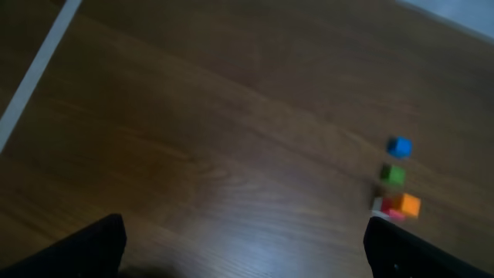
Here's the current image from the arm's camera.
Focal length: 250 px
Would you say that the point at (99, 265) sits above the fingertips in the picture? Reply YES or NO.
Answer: NO
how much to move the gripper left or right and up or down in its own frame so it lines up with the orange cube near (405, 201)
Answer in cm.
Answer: 22.8 to the right / 17.3 down
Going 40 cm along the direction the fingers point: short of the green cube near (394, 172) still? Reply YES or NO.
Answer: NO
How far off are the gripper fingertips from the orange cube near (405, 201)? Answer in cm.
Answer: 36.8
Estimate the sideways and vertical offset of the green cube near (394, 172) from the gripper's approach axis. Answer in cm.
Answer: 24.6 to the right / 17.1 down
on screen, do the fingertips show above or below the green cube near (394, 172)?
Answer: below
